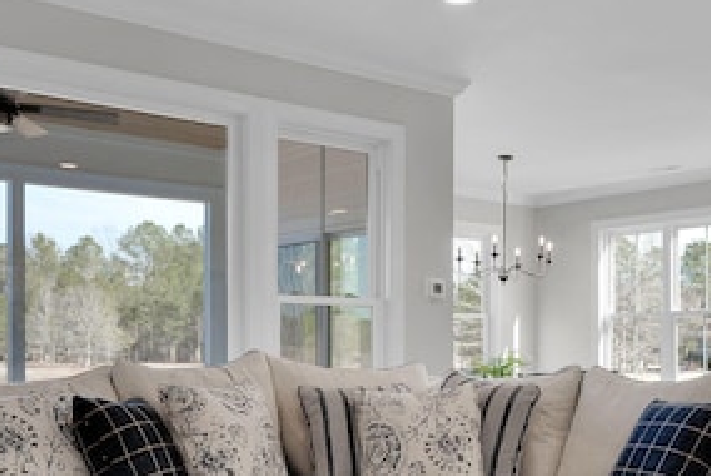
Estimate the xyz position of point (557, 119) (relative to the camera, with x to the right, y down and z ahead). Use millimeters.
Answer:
(1341, -782, 6323)

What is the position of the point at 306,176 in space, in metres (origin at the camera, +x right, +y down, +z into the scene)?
(-0.24, -0.31, 5.08)

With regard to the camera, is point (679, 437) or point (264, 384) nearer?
point (679, 437)

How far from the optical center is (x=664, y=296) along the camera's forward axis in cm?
841

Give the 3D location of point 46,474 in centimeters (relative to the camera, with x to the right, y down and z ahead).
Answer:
(-94, 73, 295)

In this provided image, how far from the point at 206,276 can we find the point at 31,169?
3.01 feet

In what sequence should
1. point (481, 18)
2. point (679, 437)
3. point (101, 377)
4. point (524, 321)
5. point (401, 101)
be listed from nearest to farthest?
point (679, 437) → point (101, 377) → point (481, 18) → point (401, 101) → point (524, 321)

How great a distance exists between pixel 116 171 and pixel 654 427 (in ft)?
8.90

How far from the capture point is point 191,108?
15.2ft

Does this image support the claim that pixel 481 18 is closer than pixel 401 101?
Yes

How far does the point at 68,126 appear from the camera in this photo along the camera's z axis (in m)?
4.36

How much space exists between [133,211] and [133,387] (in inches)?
50.8

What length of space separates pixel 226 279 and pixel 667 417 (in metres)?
2.40

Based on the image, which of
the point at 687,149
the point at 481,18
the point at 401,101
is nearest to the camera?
the point at 481,18

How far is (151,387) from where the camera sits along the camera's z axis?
349 cm

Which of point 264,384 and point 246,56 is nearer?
point 264,384

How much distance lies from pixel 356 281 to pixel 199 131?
115cm

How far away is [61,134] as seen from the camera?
172 inches

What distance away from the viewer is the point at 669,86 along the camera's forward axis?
5.48m

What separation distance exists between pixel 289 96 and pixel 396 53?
605mm

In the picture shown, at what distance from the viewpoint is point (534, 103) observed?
596 centimetres

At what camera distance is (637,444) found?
299 centimetres

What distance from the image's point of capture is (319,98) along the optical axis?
16.4 feet
